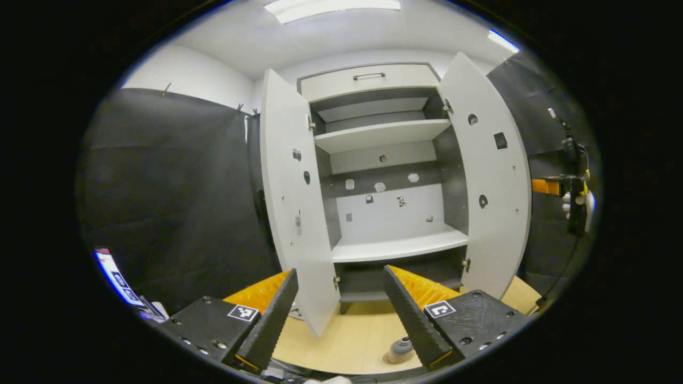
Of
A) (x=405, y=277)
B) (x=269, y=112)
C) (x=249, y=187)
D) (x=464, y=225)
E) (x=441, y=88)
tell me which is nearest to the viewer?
(x=405, y=277)

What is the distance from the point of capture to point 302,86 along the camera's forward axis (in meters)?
0.491

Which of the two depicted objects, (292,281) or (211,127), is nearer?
(292,281)

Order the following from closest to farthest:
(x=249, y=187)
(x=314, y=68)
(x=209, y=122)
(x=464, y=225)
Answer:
(x=464, y=225) → (x=209, y=122) → (x=249, y=187) → (x=314, y=68)

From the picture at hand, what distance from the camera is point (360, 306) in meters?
0.584

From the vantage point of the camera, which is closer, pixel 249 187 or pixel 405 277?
pixel 405 277

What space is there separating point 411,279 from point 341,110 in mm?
669

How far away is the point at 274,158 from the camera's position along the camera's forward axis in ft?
0.932

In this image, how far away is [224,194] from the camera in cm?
83.0

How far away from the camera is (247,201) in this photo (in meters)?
0.979

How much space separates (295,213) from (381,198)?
47.2 centimetres

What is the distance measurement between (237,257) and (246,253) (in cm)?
7.7

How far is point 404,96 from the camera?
0.495 meters

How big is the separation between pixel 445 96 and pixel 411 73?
0.156 meters

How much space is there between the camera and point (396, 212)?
710 mm

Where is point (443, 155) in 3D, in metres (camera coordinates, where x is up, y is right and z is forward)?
(0.174, 0.407, 0.569)

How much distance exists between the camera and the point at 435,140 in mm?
621

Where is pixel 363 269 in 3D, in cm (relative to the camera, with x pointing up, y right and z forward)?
(-40.0, 10.6, 72.3)

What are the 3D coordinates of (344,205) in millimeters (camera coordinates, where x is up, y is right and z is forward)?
(-54, 18, 749)

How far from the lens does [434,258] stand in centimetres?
66.1

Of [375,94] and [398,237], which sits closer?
[375,94]

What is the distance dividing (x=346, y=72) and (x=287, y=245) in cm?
62.8

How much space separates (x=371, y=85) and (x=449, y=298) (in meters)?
0.605
